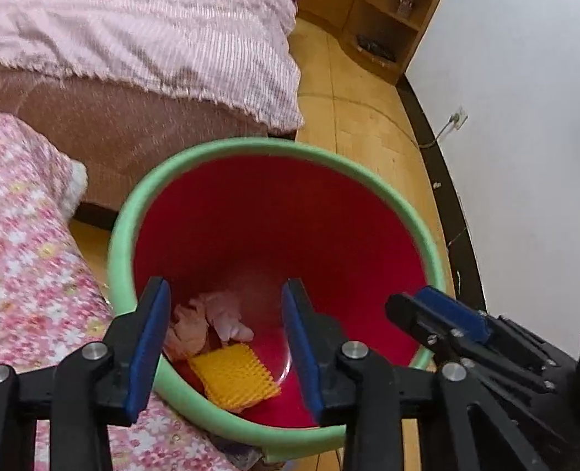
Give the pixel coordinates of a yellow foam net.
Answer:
(235, 376)

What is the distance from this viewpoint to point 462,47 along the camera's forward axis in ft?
4.410

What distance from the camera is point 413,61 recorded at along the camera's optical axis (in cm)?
186.6

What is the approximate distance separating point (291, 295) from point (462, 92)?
5.283ft

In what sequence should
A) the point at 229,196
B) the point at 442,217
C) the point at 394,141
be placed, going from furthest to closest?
the point at 394,141
the point at 442,217
the point at 229,196

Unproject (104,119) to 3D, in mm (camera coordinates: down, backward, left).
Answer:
(-203, -508, 324)

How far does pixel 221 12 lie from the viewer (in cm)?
60.6

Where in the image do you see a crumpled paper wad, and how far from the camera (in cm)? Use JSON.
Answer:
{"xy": [204, 321], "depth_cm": 40.3}

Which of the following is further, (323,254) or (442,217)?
(442,217)

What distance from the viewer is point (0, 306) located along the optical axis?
0.150 m

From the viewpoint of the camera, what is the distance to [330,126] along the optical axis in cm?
146.6

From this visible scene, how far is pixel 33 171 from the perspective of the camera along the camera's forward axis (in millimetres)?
218

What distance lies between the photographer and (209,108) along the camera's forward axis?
51.2cm

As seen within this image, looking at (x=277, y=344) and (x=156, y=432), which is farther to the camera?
(x=277, y=344)

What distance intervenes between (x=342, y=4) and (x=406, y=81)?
85.6 cm

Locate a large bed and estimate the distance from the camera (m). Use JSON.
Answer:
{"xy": [69, 17], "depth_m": 0.463}

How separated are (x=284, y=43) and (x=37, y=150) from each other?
0.682m

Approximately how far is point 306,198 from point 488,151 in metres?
1.143

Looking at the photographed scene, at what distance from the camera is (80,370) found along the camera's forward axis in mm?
64

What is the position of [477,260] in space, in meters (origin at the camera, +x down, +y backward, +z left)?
(0.104, -1.089, -0.679)
